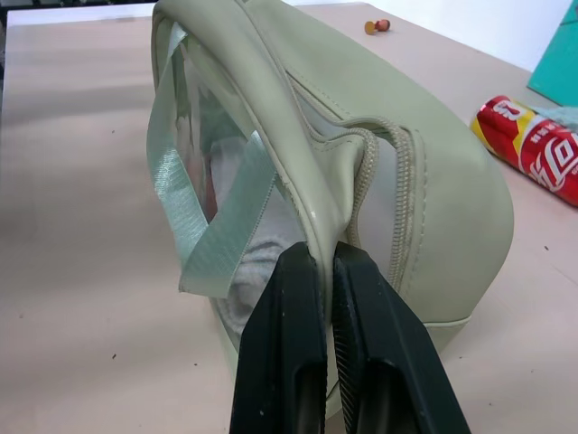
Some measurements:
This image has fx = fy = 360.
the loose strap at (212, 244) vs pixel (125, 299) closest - the loose strap at (212, 244)
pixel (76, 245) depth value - 10.7 inches
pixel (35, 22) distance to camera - 25.4 inches
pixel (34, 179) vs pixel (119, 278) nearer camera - pixel (119, 278)
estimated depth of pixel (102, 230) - 11.2 inches
